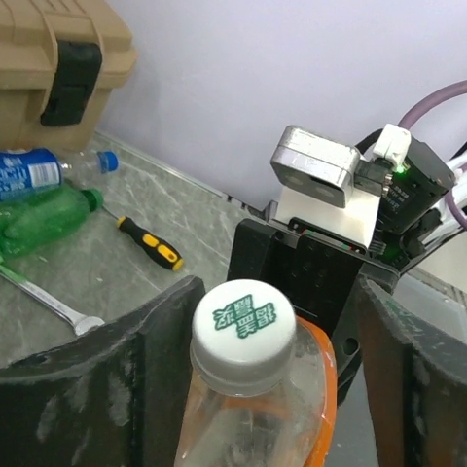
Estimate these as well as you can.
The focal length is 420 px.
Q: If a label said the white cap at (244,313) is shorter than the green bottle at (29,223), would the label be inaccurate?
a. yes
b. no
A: b
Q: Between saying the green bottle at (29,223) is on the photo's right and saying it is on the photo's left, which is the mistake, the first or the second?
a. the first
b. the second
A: a
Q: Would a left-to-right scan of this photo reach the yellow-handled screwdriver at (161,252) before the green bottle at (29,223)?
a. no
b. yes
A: a
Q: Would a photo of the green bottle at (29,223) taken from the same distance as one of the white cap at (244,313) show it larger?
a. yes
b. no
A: a
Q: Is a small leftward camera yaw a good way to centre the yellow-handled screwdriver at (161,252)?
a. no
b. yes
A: b
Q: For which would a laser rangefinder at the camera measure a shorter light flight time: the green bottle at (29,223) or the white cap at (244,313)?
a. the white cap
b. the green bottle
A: a
